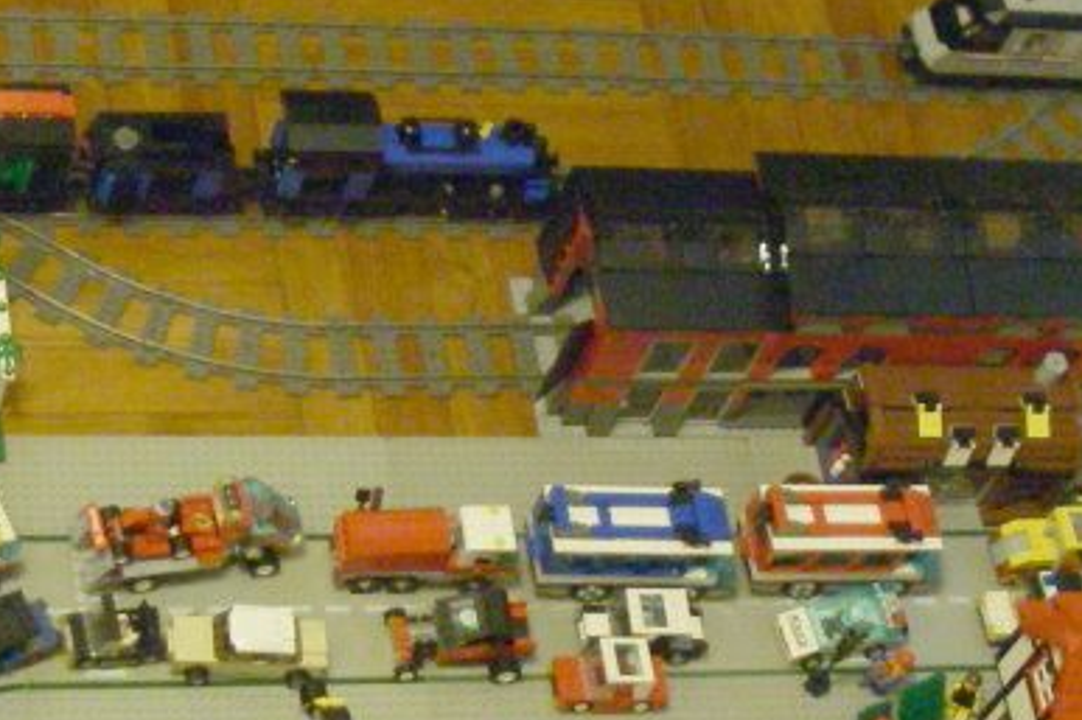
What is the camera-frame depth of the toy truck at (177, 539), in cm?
201.1
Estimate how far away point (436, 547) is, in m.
2.039
